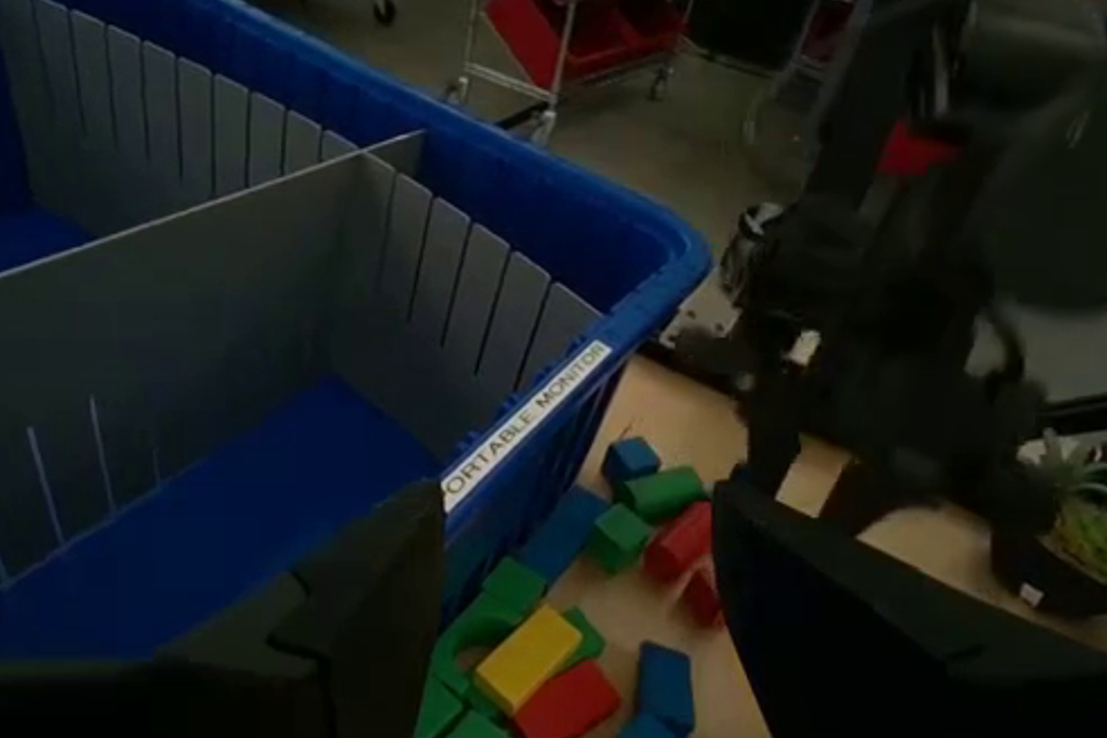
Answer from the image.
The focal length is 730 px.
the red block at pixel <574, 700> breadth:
3 cm
